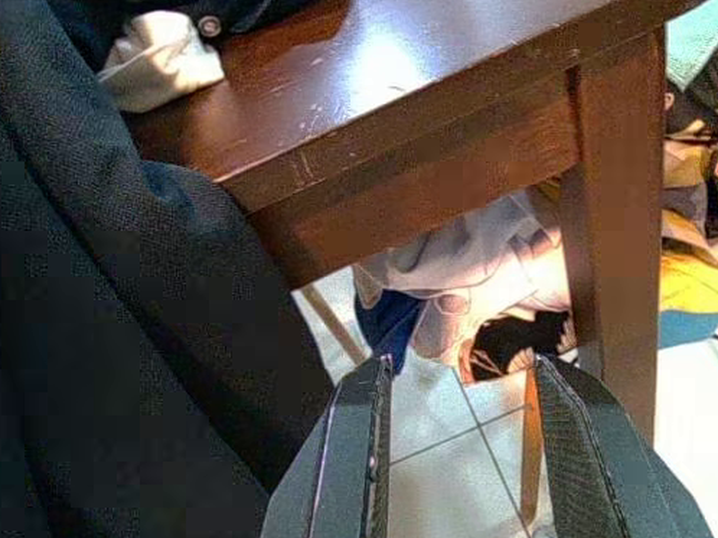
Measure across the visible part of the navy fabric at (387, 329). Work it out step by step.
Actual span ≈ 5.2 cm
Endpoints: (357, 319), (410, 337)
Apparent span = √((410 - 357)² + (337 - 319)²) = 56 px
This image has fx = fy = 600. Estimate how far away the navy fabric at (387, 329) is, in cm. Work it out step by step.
Distance from the camera = focal length · actual span / apparent span = 600 · 5.2 / 56 = 55.7 cm
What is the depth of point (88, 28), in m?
0.286
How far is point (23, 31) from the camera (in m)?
0.207
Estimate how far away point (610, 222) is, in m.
0.326
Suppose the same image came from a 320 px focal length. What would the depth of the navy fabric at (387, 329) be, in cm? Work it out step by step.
Distance from the camera = focal length · actual span / apparent span = 320 · 5.2 / 56 = 29.7 cm
